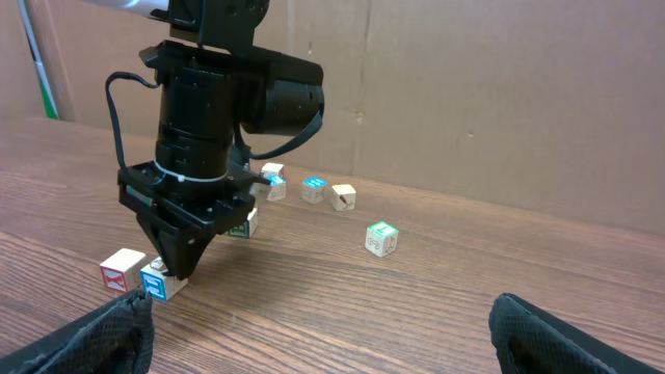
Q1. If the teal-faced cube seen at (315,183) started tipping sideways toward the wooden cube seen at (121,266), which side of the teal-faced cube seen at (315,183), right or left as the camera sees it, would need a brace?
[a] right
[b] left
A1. [b] left

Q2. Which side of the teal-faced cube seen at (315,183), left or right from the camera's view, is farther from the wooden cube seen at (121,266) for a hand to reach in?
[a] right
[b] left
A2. [a] right

